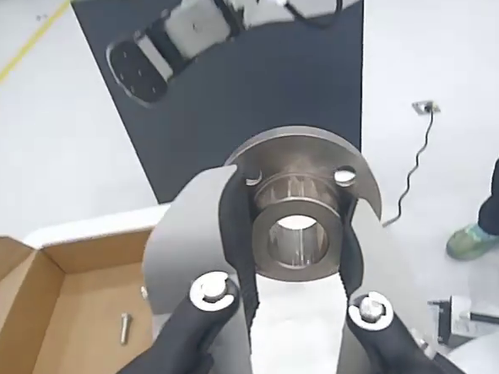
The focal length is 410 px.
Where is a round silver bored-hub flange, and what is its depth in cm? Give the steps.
Pixel: (311, 176)
Opposite edges: (289, 127), (330, 274)
Size in pixels = sqrt((330 - 289)^2 + (274 - 127)^2) = 153 px
Real size ≈ 5.2 cm
Depth = focal length * real size / size in pixels = 410 * 5.2 / 153 = 13.9 cm
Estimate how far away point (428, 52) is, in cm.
265.9
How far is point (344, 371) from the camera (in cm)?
9.5
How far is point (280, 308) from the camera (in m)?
0.54
